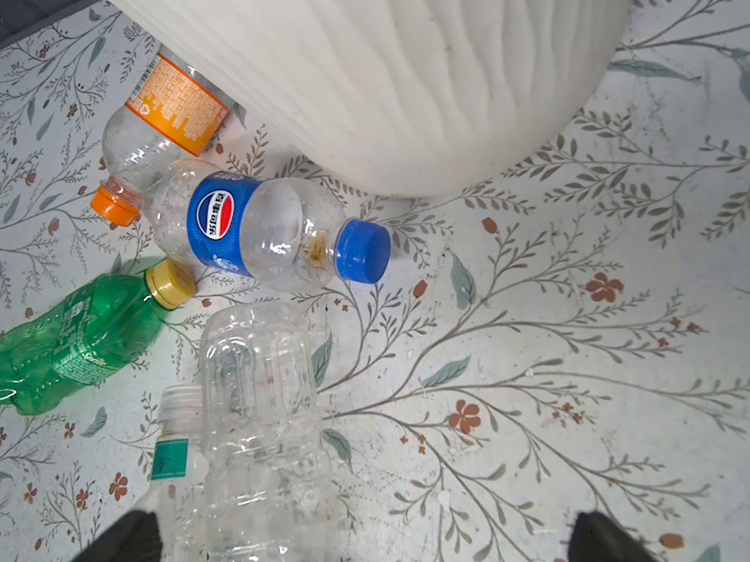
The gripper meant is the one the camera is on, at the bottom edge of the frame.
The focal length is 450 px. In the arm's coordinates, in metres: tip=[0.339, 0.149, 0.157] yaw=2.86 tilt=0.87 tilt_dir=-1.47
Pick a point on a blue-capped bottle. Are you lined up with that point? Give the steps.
Blue-capped bottle: pixel (274, 230)
Where the gripper would land if lowered vertically: (482, 480)
Error right in the picture ≈ -0.088 m
Error up in the picture ≈ 0.116 m
Picture right, in the arm's axes = (cos(yaw), sin(yaw)) = (cos(2.86), sin(2.86)) = (-0.961, 0.278)
Picture up, in the arm's axes = (-sin(yaw), cos(yaw)) = (-0.278, -0.961)
Move = error right · picture right + error up · picture up = -0.088 · (-0.961, 0.278) + 0.116 · (-0.278, -0.961) = (0.052, -0.136) m
Target = tip + move = (0.339, 0.149) + (0.052, -0.136) = (0.391, 0.013) m
Distance to move = √(0.052² + (-0.136)²) = 0.146 m
Lined up (within 0.02 m)? 0.146 ≥ 0.02, so no
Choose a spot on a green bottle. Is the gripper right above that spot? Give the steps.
Green bottle: pixel (54, 356)
Where the gripper would land if lowered vertically: (482, 480)
Error right in the picture ≈ -0.264 m
Error up in the picture ≈ 0.067 m
Picture right, in the arm's axes = (cos(yaw), sin(yaw)) = (cos(2.86), sin(2.86)) = (-0.961, 0.278)
Picture up, in the arm's axes = (-sin(yaw), cos(yaw)) = (-0.278, -0.961)
Move = error right · picture right + error up · picture up = -0.264 · (-0.961, 0.278) + 0.067 · (-0.278, -0.961) = (0.235, -0.138) m
Target = tip + move = (0.339, 0.149) + (0.235, -0.138) = (0.574, 0.011) m
Distance to move = √(0.235² + (-0.138)²) = 0.273 m
Lined up (within 0.02 m)? 0.273 ≥ 0.02, so no
